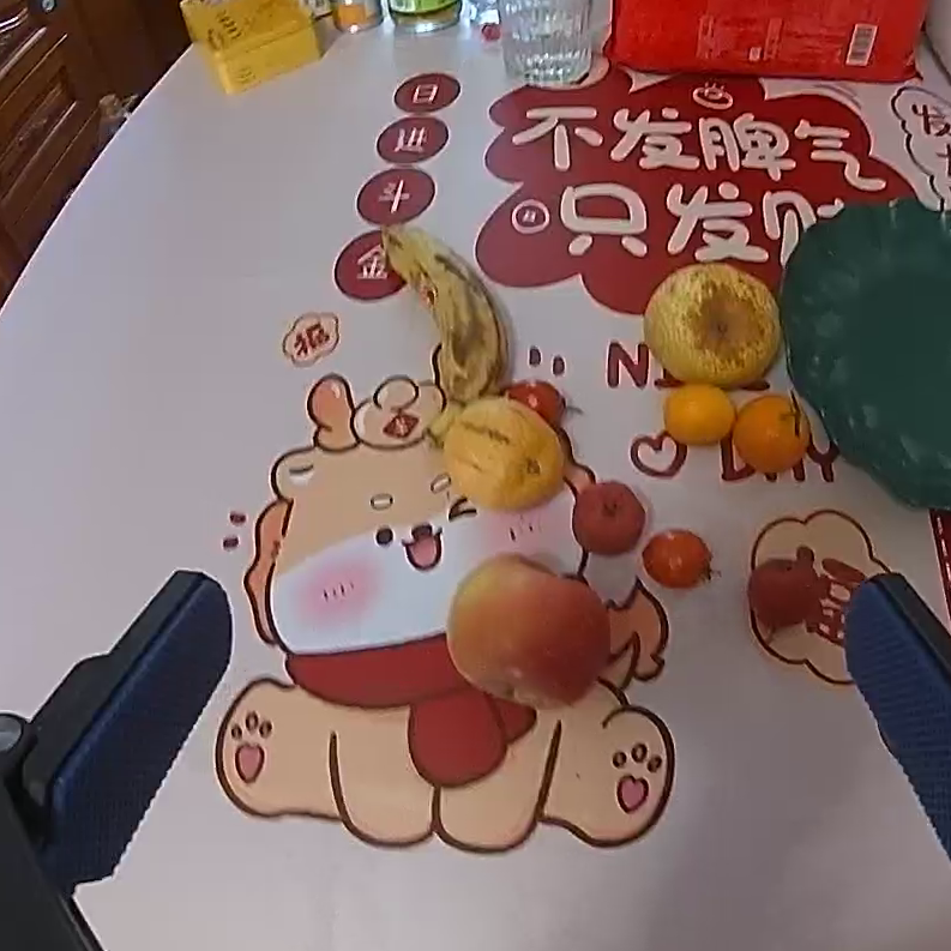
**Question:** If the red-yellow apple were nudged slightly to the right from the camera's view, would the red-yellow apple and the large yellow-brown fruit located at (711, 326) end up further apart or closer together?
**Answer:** closer together

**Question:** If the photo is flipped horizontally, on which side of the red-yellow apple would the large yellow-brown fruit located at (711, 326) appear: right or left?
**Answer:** left

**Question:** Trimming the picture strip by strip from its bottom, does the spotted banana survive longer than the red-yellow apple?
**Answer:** yes

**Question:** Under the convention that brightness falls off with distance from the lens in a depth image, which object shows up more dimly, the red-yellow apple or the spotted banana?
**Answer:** the spotted banana

